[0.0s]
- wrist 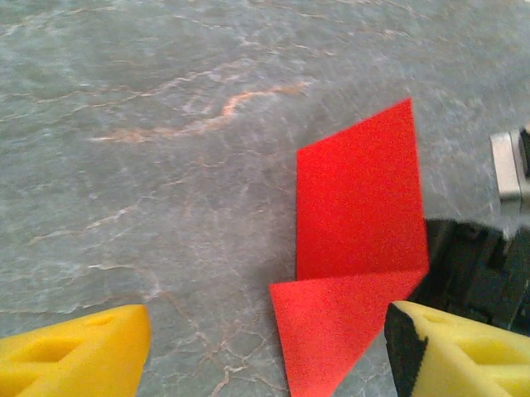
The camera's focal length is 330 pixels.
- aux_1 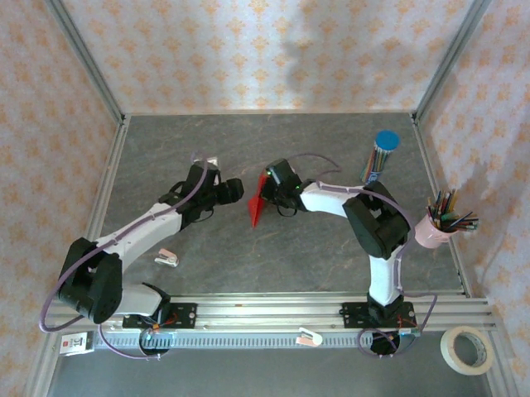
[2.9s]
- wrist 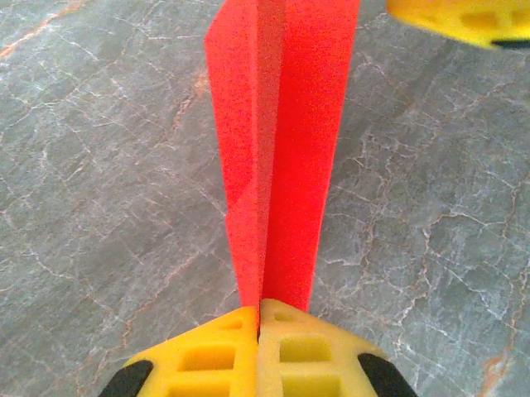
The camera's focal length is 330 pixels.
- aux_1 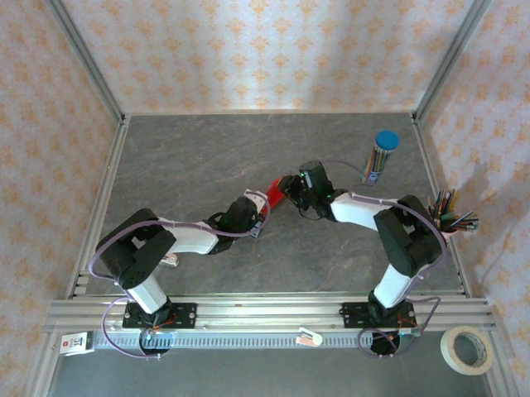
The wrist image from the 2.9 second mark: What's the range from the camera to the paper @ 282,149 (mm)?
about 133mm
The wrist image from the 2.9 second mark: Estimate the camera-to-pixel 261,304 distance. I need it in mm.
about 87mm
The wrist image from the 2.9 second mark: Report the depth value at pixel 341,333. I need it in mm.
about 71mm
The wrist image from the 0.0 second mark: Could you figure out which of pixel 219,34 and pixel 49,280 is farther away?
pixel 219,34
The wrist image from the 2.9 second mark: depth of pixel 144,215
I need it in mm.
about 135mm
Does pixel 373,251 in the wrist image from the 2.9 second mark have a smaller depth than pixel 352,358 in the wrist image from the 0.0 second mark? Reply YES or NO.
YES
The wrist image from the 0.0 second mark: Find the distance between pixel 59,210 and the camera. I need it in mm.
about 186mm
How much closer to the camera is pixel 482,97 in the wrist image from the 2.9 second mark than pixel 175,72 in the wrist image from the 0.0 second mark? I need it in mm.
82mm
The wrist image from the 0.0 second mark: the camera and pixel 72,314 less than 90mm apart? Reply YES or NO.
NO
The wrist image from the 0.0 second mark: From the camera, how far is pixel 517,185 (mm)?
about 167mm
